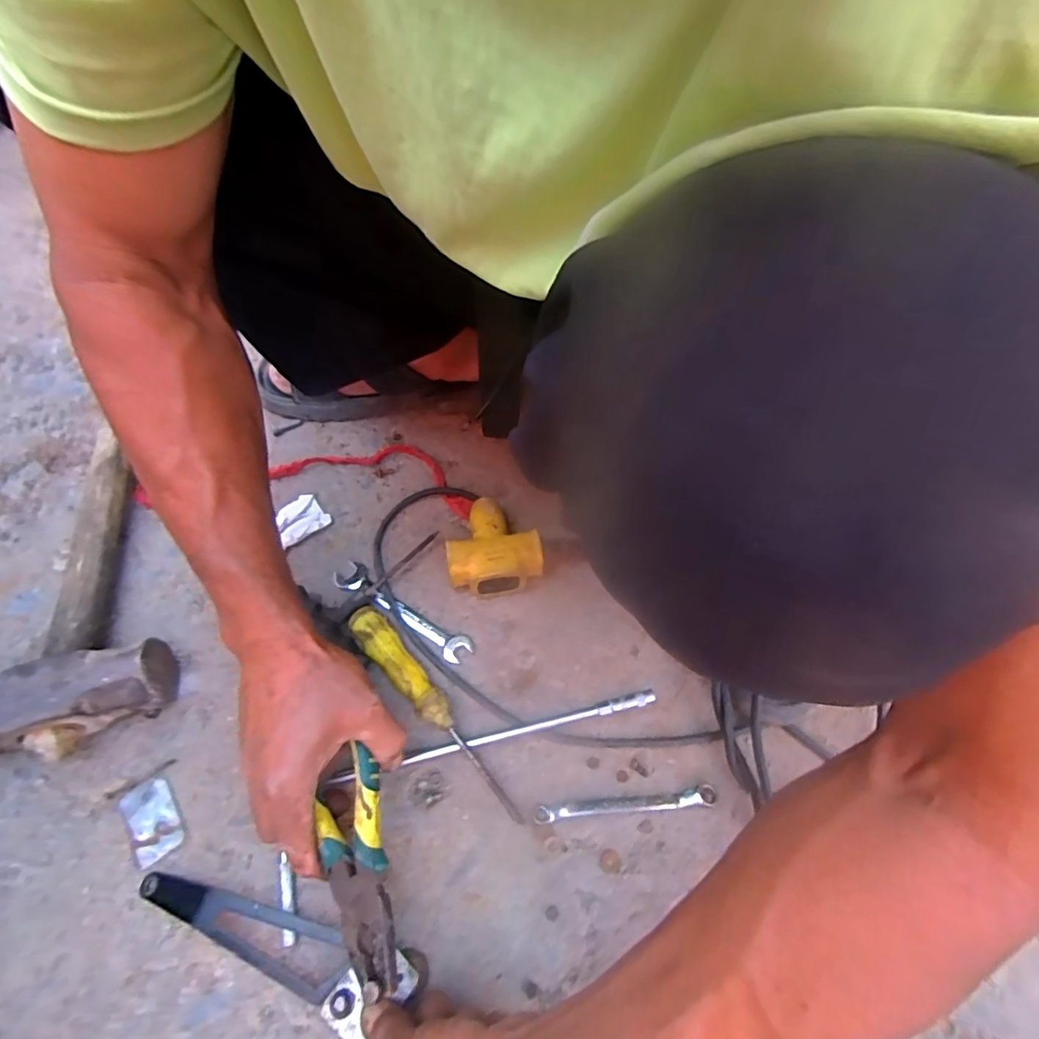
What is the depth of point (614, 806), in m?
0.404
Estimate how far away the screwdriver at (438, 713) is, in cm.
42.3
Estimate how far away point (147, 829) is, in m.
0.389
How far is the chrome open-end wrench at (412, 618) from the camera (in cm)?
47.5
